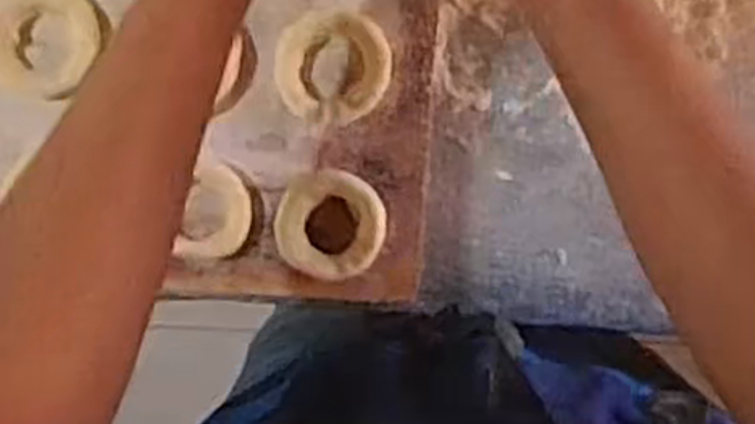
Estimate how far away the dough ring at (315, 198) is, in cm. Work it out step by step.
Edge pixels: (272, 225), (387, 225)
Actual size ≈ 6.7 cm
Size in the image = 387 - 272 = 115 px
Focal length ≈ 1120 px
Distance from the camera = focal length · actual size / size in the image = 1120 · 6.7 / 115 = 65.3 cm
